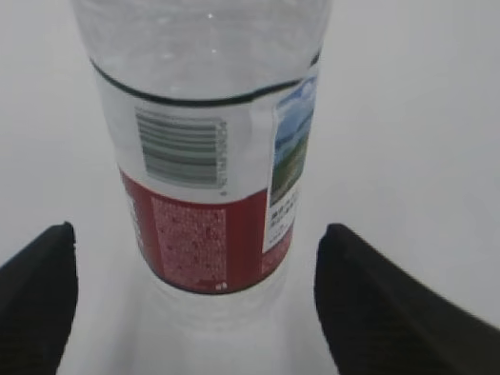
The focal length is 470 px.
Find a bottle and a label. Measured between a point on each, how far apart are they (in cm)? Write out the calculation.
Bottle: at (238, 102), depth ≈ 10.7 cm
Label: at (210, 168), depth ≈ 12.3 cm
Gap across the image ≈ 1.7 cm
Depth gap = 12.3 − 10.7 = 1.6 cm
Straight-line distance = √(gap across the image² + depth gap²) = √(1.7² + 1.6²) = 2.3 cm
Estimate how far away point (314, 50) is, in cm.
33.8
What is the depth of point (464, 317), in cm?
7.6
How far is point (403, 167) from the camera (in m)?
0.26
